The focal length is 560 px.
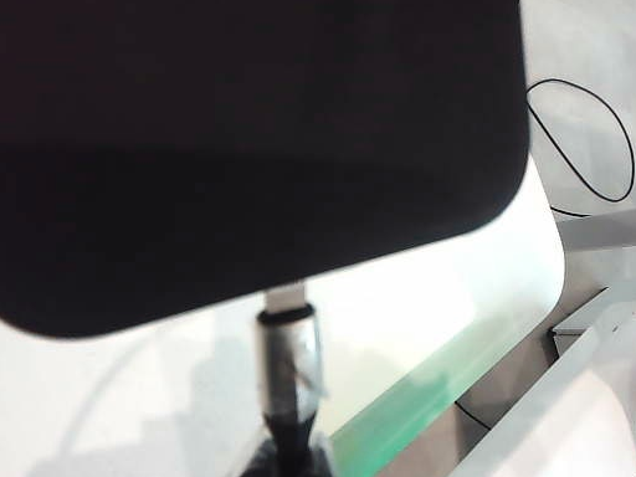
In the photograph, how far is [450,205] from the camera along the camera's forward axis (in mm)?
79

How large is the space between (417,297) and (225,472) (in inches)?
5.88

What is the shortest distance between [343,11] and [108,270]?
0.138 ft

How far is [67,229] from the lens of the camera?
0.062 m

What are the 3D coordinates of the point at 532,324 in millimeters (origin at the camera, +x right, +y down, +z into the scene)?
(154, 62, 399)

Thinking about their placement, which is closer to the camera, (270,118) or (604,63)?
(270,118)

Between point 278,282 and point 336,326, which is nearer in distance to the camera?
point 278,282

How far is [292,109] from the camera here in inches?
2.73

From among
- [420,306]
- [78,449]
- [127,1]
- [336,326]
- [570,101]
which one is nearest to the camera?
[127,1]

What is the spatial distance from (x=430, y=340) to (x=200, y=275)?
0.960 ft

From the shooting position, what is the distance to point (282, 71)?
0.225ft

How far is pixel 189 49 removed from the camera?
2.55 inches

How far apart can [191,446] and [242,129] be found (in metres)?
0.216

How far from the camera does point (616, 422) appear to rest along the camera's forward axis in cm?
31.0

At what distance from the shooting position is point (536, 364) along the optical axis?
3.982 feet

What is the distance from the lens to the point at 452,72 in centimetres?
7.6

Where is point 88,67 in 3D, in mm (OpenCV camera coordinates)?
(-25, -18, 62)

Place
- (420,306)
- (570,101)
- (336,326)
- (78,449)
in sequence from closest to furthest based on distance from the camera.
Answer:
(78,449) < (336,326) < (420,306) < (570,101)

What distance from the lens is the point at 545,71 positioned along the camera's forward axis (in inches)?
59.80

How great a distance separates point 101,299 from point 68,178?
14 millimetres

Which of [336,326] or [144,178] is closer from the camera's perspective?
[144,178]

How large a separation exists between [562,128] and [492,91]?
1610mm

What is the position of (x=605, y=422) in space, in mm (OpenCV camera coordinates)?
(158, 101, 305)
